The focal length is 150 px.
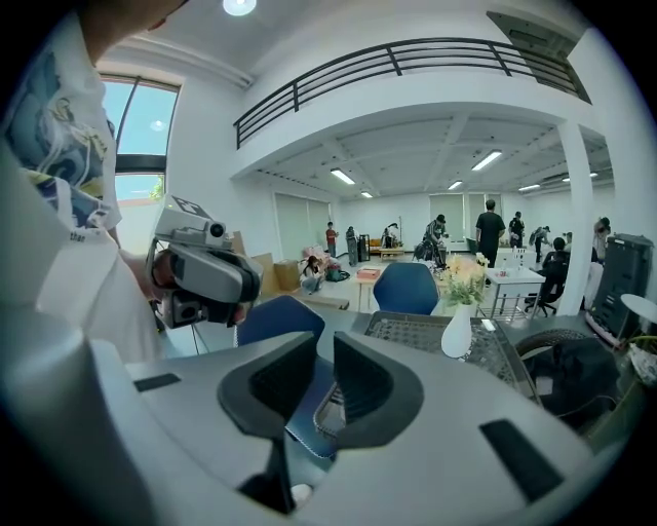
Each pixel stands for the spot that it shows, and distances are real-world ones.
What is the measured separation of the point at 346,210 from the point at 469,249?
5344 mm

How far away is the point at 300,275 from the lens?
3.920 m

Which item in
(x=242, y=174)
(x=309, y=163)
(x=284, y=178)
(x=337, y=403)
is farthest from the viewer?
(x=284, y=178)

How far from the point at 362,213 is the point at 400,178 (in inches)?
78.81

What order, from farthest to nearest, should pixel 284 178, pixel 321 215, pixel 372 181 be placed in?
pixel 321 215 → pixel 372 181 → pixel 284 178

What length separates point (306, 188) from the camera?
4.835m

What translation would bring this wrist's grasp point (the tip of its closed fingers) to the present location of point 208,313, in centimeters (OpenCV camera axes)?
(-14.2, 1.5, 5.5)

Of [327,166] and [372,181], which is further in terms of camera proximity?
[372,181]

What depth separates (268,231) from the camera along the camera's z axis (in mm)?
3631

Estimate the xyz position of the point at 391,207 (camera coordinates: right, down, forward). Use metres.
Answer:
(2.479, -2.028, 5.522)

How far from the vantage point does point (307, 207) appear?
201.12 inches

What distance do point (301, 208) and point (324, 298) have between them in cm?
320.2

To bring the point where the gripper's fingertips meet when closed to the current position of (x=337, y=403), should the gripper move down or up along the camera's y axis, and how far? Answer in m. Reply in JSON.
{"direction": "down", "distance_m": 0.341}

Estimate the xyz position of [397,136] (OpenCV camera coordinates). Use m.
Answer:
(1.208, -2.112, 2.093)

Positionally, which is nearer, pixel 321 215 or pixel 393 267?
pixel 393 267

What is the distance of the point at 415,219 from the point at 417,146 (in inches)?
140.79

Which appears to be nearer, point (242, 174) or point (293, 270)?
point (242, 174)

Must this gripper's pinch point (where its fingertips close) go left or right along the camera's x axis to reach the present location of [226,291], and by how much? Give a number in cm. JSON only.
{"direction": "left", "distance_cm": 6.8}

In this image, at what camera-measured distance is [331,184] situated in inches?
192.01

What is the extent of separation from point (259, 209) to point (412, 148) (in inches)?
135.07

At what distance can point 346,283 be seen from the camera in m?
3.950

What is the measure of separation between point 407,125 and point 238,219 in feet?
11.348

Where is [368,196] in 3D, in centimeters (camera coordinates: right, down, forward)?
(159.9, -246.3, 569.1)

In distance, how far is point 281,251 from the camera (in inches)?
159.35

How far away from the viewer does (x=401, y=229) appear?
220.02 inches

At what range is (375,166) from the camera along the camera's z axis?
139.35 inches

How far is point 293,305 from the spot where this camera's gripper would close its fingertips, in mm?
676
